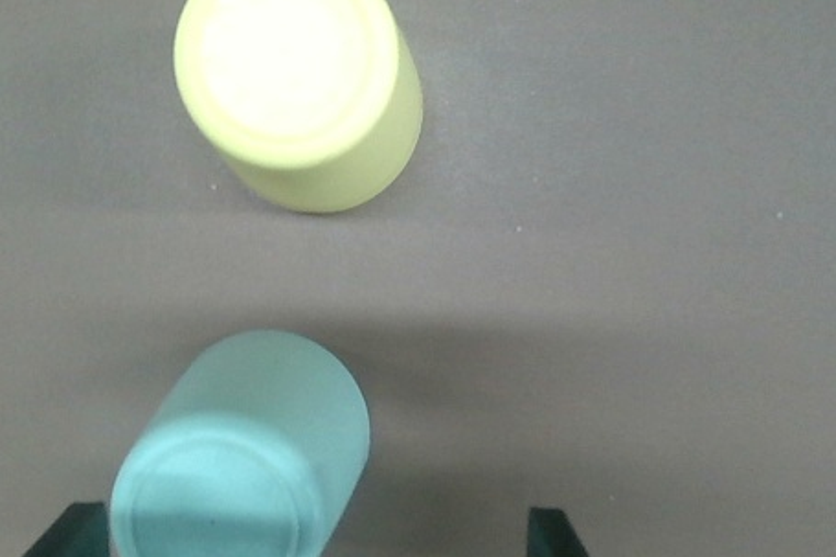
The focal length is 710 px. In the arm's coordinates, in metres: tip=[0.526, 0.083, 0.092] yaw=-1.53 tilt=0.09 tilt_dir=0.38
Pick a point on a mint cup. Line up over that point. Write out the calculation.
Mint cup: pixel (241, 475)
Where the gripper would land: (333, 490)
Error right in the image ~ -0.022 m
Error up in the image ~ 0.008 m
Image right, in the arm's axes = (cos(yaw), sin(yaw)) = (cos(-1.53), sin(-1.53)) = (0.041, -0.999)
Image up, in the arm's axes = (-sin(yaw), cos(yaw)) = (0.999, 0.041)
Move = error right * image right + error up * image up = -0.022 * (0.041, -0.999) + 0.008 * (0.999, 0.041) = (0.007, 0.022) m
Target = tip + move = (0.526, 0.083) + (0.007, 0.022) = (0.533, 0.105) m
Length of the move = sqrt(0.007**2 + 0.022**2) = 0.023 m
Lined up before moving (within 0.02 m)? 0.023 >= 0.02, so no
